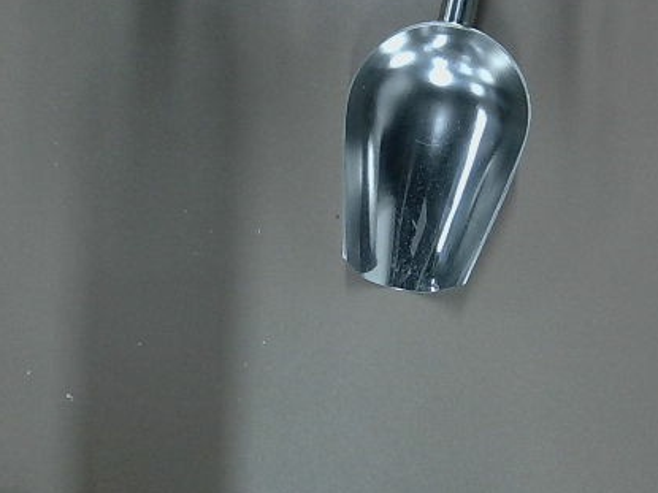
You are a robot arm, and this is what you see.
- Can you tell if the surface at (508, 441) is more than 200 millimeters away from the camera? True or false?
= true
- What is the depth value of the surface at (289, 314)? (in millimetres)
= 428
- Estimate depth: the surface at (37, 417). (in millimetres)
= 435
